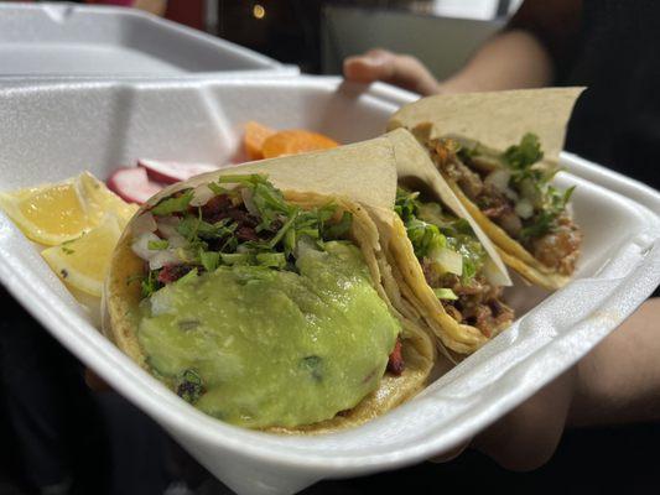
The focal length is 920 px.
I'd like to know which is nearer the camera: the orange carrot slice seen at x=295, y=142 or the asada taco seen at x=270, y=293. Answer: The asada taco.
I'd like to know which is nearer the camera: the sliced lemon seen at x=86, y=258 or point x=515, y=180. Answer: The sliced lemon seen at x=86, y=258.
How much distance separates the camera from the radish slice seen at x=173, y=170? A rough figure will do. Answer: 40 cm.
Along the viewing direction, how far away is point x=552, y=154? A rough figure will do. Answer: 40 cm.
What's the spatial distance between point x=427, y=118 and the asada taco seen at x=270, y=293? A rough figure will do. Answer: 16 cm.
Can you tell how far point x=427, y=118 is from the camera? A rough figure will do. Answer: 39 cm.
How far is point x=509, y=152 from me, looking through this camera? A rough figure will do. Answer: 40 cm.
